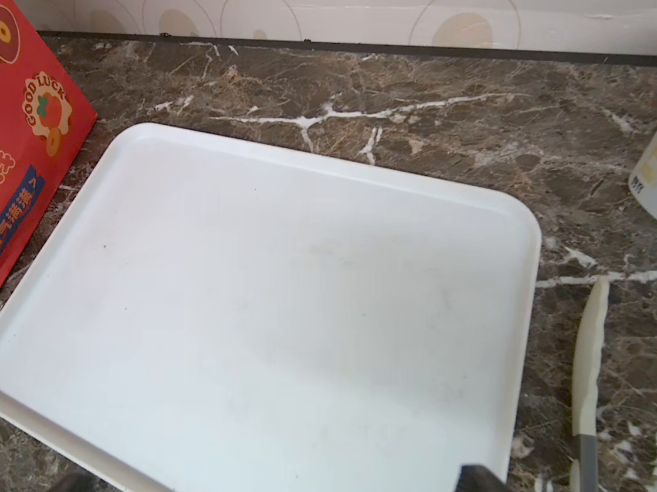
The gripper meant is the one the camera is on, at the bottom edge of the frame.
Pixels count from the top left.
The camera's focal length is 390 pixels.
How far does the arm still need to advance before the fingertips are even with the tray located at (263, 313) (centimetres)? Use a full sentence. Answer: The approach depth from the fingertips to the tray located at (263, 313) is about 19 centimeters.
Tell me if the tool tip is pointed at the tray located at (263, 313) with no more than 4 centimeters of miss. Write 1 for yes and 0 for no. Answer: 0
